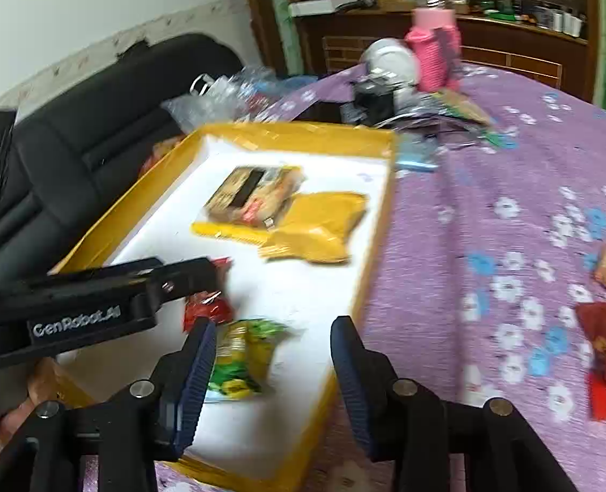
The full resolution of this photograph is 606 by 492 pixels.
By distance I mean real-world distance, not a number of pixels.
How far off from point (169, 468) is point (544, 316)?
0.26 metres

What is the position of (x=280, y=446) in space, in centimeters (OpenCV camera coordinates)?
(-1.0, 11.1, 15.8)

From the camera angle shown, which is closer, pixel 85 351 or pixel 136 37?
pixel 85 351

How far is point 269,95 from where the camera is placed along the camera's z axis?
111.2 centimetres

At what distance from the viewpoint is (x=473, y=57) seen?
91.6cm

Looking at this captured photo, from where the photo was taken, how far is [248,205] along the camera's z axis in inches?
11.09

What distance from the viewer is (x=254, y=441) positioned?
0.16 meters

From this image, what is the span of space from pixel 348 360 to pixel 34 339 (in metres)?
0.11

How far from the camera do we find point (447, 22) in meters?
0.39

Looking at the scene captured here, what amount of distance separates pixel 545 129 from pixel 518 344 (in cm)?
36.0

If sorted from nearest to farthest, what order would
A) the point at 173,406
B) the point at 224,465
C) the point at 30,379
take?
1. the point at 173,406
2. the point at 30,379
3. the point at 224,465

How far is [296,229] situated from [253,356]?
94 millimetres

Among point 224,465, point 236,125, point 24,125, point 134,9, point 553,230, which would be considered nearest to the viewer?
point 224,465

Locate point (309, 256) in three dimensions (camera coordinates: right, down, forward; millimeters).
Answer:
(5, 8, 239)

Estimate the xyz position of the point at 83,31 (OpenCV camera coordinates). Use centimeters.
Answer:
(-87.6, -88.3, 90.8)

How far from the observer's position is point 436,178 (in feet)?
1.01

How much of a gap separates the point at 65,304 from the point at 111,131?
44.13 inches

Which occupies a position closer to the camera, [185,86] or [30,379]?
[30,379]

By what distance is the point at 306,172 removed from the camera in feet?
1.10

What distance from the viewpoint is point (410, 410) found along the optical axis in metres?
0.07

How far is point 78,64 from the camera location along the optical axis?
0.95 metres

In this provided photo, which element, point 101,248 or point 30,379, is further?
point 101,248

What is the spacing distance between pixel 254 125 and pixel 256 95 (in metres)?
0.86
